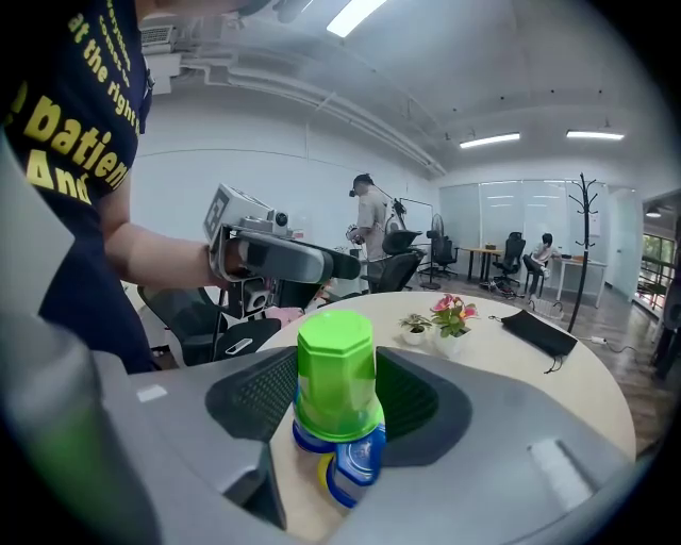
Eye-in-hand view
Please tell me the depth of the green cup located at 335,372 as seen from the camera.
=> The green cup located at 335,372 sits about 3.6 inches away.
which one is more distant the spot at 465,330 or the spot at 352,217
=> The spot at 352,217 is further away.
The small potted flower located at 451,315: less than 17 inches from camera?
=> yes
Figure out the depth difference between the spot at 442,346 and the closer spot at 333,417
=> I'd say 9.5 inches.
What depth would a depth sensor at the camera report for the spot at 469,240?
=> I'd estimate 134.5 inches.
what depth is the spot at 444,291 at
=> 105.7 inches or so.
